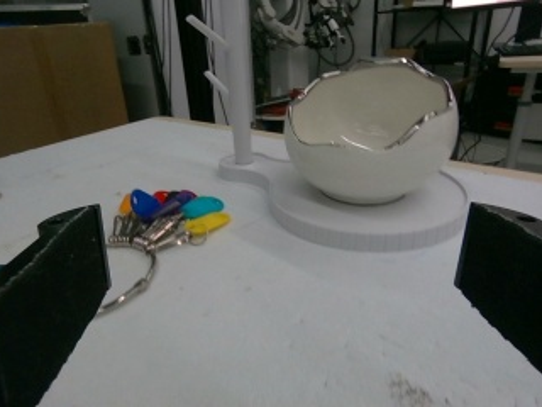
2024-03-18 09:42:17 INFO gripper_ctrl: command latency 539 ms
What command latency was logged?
The logged command latency was 539 ms.
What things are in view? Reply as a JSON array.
["white bowl with silver rim", "white stand with pegs", "metal ring with colorful tags", "white table", "cardboard box", "black gripper fingers"]
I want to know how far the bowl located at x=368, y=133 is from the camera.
around 1.2 feet
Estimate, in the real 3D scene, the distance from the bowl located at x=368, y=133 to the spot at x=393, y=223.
around 0.4 feet
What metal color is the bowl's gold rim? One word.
Silver
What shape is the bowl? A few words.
Rounded, with a wavy rim
